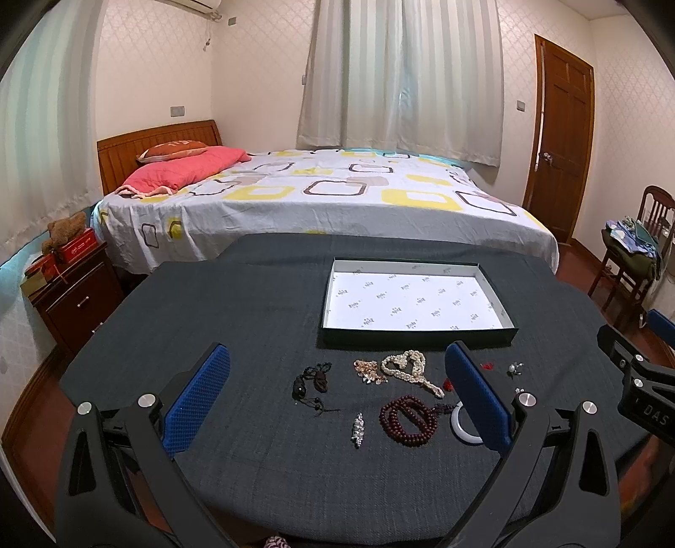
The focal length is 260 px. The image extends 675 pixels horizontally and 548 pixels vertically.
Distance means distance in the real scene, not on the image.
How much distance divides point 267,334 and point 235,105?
2318 millimetres

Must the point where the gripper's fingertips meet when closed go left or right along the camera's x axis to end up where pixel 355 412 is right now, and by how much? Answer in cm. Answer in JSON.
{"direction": "right", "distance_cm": 2.3}

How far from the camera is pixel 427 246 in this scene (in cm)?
69.9

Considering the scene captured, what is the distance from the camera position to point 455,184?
1117mm

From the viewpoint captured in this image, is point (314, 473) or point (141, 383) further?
point (141, 383)

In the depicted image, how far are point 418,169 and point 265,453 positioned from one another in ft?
5.01

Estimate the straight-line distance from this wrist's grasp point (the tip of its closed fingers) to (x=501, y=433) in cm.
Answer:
9.1

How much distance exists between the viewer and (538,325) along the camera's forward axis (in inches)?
15.85

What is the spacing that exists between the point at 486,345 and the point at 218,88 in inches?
104.87

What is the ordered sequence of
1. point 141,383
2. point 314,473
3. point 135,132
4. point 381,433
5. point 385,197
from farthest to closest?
point 135,132
point 385,197
point 141,383
point 381,433
point 314,473

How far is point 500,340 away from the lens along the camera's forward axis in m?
0.37

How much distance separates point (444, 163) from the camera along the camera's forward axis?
1.81 meters

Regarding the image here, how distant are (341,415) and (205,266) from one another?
48.3 cm

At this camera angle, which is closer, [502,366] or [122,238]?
[502,366]

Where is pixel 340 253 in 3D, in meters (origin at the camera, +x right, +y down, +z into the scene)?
(0.006, -0.046, 0.656)

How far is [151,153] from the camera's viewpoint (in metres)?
1.15

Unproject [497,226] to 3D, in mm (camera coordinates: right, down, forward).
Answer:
(498, -143, 693)

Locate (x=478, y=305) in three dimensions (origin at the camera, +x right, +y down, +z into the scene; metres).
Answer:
(0.279, 0.066, 0.460)

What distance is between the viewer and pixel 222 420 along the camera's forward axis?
0.882 feet

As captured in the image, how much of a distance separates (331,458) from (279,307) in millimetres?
288

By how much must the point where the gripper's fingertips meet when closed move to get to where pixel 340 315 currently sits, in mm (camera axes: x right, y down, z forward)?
(4, 39, 316)

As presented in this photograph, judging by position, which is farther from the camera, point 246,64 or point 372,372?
point 246,64

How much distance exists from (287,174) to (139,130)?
3.749 ft

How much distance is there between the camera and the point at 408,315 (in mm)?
443

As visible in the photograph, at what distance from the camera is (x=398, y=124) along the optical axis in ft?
5.80

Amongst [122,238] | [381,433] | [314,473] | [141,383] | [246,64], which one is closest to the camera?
[314,473]

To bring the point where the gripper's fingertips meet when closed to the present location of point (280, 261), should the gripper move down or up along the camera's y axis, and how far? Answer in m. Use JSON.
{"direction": "up", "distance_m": 0.061}
